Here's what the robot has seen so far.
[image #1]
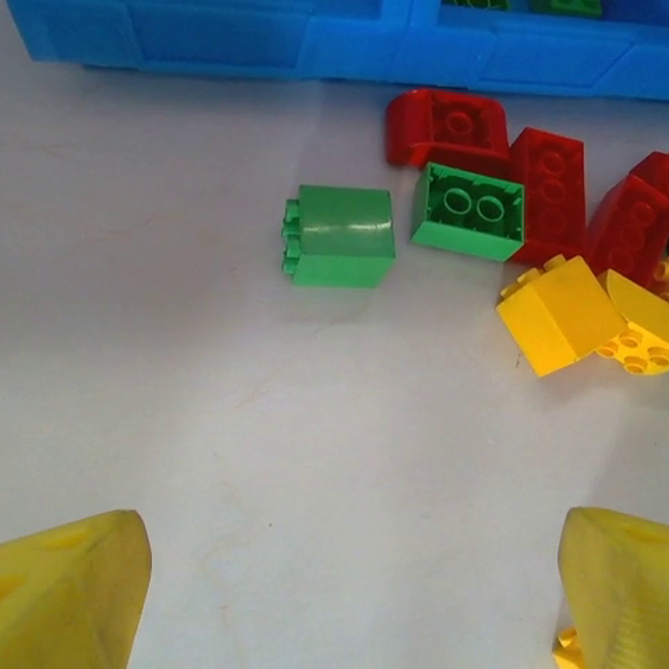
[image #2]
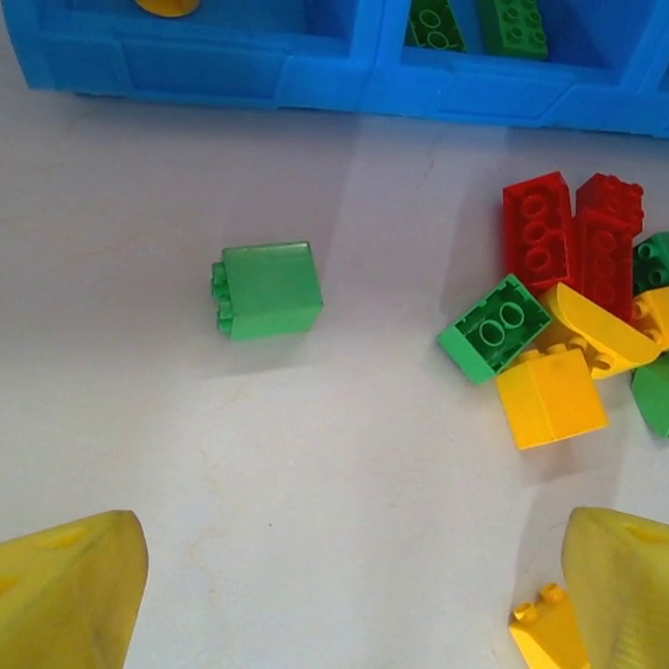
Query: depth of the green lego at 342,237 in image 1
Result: approximately 0.217 m
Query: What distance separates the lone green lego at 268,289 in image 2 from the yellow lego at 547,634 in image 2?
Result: approximately 0.187 m
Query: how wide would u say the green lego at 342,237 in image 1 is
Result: approximately 0.045 m
